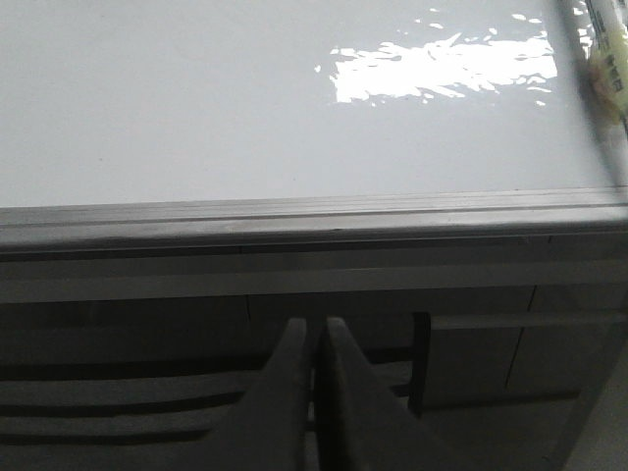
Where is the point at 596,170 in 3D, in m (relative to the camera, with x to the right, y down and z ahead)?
(0.141, -0.023, 0.244)

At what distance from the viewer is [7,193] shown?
9.71 inches

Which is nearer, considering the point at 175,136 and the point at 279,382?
the point at 279,382

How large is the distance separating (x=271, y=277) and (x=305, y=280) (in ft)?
0.061

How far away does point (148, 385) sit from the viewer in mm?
368

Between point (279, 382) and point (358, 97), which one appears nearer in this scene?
point (279, 382)

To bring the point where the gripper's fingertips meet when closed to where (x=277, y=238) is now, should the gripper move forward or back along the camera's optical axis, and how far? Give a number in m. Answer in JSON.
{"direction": "forward", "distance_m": 0.121}

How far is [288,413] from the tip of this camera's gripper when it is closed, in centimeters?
4.2

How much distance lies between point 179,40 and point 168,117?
42 millimetres

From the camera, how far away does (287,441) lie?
2.63 inches

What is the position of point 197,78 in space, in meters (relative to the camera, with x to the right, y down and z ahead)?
(-0.061, -0.072, 0.256)

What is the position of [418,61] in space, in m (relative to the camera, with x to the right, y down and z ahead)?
(0.055, -0.081, 0.255)

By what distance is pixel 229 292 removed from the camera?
0.885 ft

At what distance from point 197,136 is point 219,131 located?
11 mm

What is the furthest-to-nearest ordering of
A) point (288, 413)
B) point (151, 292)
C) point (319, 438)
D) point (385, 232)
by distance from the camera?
point (151, 292), point (385, 232), point (319, 438), point (288, 413)

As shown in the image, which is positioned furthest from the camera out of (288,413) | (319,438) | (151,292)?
(151,292)

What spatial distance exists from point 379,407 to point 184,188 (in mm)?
192

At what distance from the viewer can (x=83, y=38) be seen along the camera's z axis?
0.260 metres

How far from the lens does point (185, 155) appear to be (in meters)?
0.250

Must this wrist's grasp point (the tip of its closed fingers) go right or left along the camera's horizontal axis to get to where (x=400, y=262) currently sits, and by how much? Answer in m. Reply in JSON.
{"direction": "right", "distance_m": 0.046}

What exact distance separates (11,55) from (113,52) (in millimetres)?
54

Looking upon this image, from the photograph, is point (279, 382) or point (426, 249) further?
point (426, 249)

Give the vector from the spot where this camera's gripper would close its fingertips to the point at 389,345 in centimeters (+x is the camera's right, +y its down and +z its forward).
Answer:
(5.5, 6.2, 23.8)

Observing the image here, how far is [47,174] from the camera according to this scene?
249mm

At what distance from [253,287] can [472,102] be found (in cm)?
15.2

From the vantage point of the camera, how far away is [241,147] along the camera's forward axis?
25.0 centimetres

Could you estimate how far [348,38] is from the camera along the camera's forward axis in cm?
25.8
